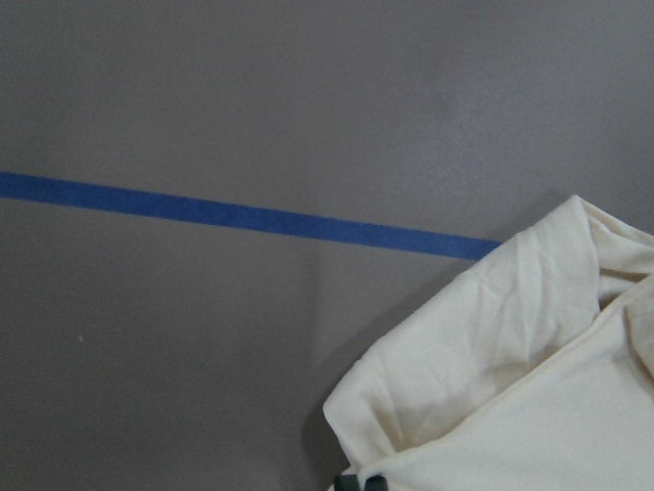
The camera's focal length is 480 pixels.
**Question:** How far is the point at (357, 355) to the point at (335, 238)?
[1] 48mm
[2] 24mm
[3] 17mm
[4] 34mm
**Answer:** [1] 48mm

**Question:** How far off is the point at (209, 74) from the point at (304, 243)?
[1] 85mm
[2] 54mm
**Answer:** [1] 85mm

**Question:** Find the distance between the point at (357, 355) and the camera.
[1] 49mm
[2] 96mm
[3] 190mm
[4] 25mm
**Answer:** [3] 190mm

